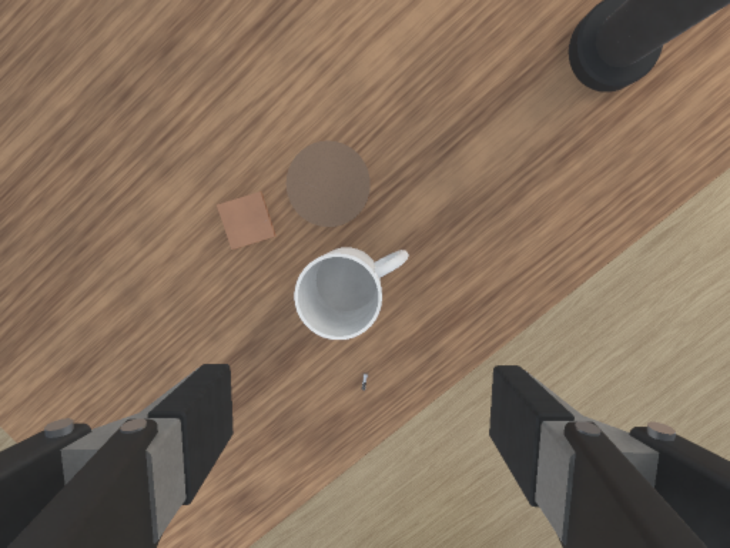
the point at (616,209) forward separation from the fingertips along the approach axis (mm) = 318
the coaster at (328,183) sideways correction (mm) = left 40
the mug or the point at (312,127) nearest fingertips = mug
the point at (616,209) lateral side vs the fingertips = right
the tile L/R of the fingertips = left
required lateral move for the point at (548,94) = right
end effector to the coaster axial (mm) = 324
